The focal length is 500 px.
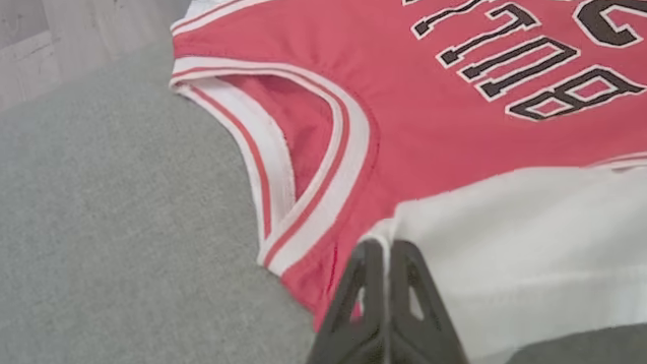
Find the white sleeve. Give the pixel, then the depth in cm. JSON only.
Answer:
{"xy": [566, 256], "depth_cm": 12.4}

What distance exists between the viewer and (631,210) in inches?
5.18

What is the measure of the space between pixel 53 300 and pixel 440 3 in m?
0.26

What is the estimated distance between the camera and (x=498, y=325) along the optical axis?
116 mm

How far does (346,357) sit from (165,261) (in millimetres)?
177

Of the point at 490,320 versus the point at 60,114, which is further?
the point at 60,114

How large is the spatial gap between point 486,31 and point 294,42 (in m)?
0.11

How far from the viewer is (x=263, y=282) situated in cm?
21.5

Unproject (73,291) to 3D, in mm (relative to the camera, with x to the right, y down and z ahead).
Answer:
(-112, 50, 234)

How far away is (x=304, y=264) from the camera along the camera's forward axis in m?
0.21

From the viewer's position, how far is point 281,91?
284mm

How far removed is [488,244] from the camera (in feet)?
0.41

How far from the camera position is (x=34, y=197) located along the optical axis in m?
0.28

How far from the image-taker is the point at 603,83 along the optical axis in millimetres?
238

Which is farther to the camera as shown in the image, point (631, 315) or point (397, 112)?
point (397, 112)

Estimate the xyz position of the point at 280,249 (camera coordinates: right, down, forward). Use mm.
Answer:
(-18, 30, 221)

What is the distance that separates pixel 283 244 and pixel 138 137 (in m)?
0.12

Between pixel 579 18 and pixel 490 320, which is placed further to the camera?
pixel 579 18
